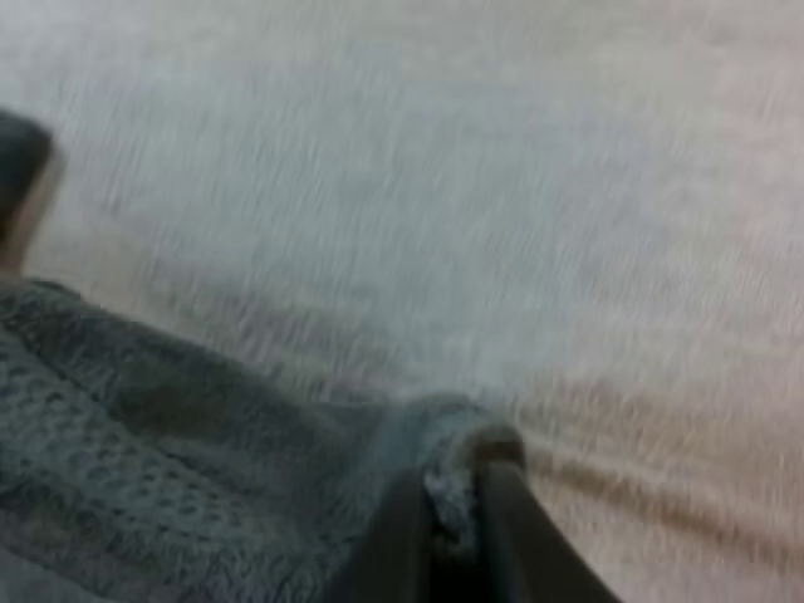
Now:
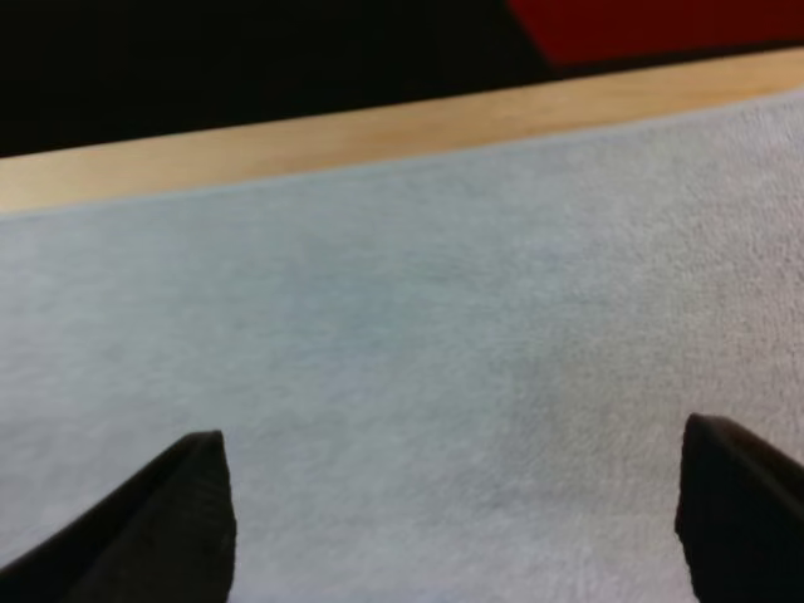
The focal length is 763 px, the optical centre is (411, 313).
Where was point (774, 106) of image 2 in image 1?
out of view
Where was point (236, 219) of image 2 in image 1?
out of view
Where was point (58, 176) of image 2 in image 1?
out of view
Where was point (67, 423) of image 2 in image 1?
out of view
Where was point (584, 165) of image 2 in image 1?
out of view
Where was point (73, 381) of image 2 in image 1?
out of view
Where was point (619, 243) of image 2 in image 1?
out of view
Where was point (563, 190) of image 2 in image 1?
out of view
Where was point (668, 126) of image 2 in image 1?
out of view
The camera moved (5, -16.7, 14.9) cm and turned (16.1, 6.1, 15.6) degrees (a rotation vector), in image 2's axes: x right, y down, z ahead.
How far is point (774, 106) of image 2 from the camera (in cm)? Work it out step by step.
In image 1: out of view, so can't triangulate
Depth ≈ 37.1 cm
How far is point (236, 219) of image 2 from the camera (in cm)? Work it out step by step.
In image 1: out of view, so can't triangulate
Depth ≈ 41.7 cm
